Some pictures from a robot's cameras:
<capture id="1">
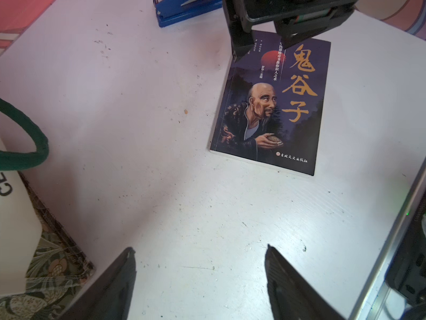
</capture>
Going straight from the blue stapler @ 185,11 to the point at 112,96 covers 19.7 centimeters.
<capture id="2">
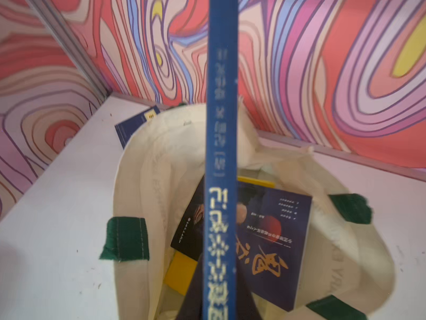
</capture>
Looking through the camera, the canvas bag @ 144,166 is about 24.6 centimeters away.
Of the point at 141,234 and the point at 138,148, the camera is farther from the point at 138,148.
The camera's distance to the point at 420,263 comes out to 30.4 centimeters.
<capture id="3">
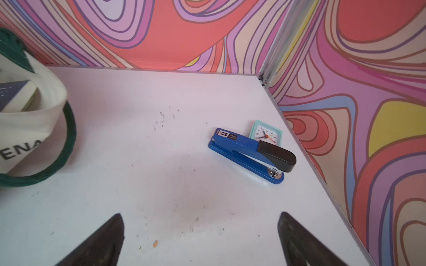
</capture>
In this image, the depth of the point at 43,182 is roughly 21.7 centimeters.
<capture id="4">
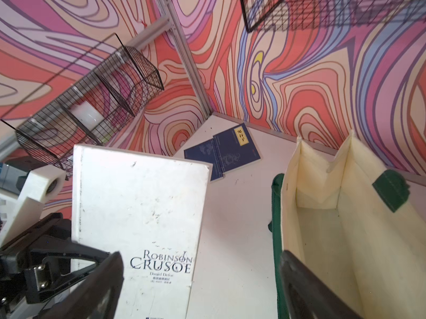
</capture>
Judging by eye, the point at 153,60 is 61.6 centimeters from the camera.
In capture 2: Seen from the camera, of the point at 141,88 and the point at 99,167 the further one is the point at 141,88.
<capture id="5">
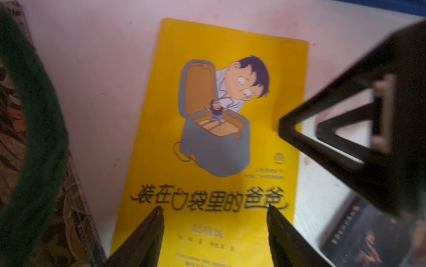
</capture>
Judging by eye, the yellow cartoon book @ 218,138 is 13.9 centimeters from the camera.
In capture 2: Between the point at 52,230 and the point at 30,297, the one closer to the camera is the point at 30,297.
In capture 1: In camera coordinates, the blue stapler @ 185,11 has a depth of 32.0 centimeters.
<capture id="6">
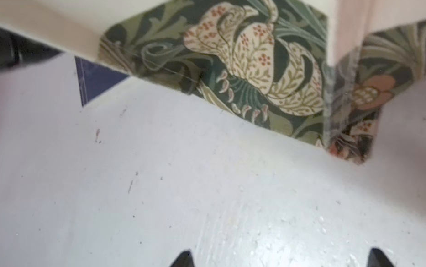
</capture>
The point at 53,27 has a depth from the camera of 11.4 centimeters.
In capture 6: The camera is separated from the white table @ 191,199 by 22.0 centimeters.
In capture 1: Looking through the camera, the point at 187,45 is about 31.7 centimeters away.
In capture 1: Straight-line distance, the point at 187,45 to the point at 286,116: 20.7 centimeters.
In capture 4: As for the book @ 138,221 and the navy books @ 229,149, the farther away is the navy books.
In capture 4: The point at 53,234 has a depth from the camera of 21.7 centimeters.
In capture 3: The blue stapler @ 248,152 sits 28.8 centimeters from the camera.
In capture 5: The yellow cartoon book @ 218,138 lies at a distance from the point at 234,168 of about 3.0 centimeters.
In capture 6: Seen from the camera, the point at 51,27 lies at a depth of 11.4 centimeters.
